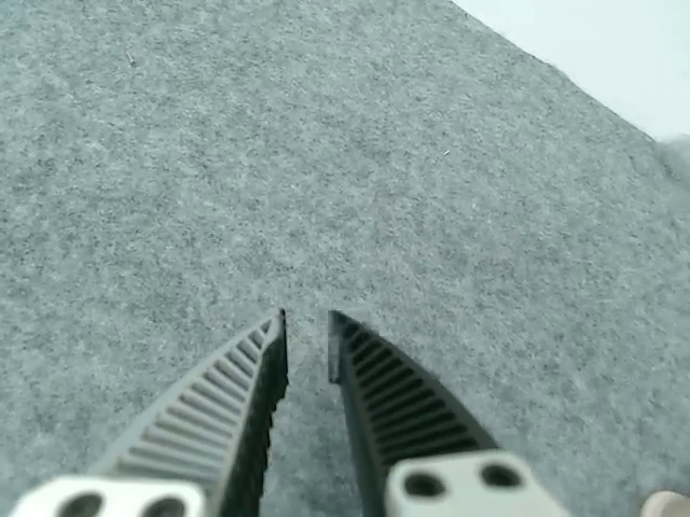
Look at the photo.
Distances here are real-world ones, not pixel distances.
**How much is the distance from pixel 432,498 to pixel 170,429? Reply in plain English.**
The 3D distance between pixel 432,498 and pixel 170,429 comes to 46 mm.

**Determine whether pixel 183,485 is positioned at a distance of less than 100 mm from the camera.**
yes

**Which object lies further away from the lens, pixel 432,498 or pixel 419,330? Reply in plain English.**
Of the pair pixel 432,498 and pixel 419,330, the one farther out is pixel 419,330.

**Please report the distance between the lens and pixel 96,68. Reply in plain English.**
The image puts pixel 96,68 at a depth of 197 mm.

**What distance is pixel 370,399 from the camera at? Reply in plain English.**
The camera is separated from pixel 370,399 by 97 mm.

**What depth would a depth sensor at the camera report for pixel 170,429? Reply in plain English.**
Relative to the camera, pixel 170,429 sits at a depth of 87 mm.

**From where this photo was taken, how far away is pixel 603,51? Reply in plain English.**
Measured from the camera, pixel 603,51 is 287 mm away.

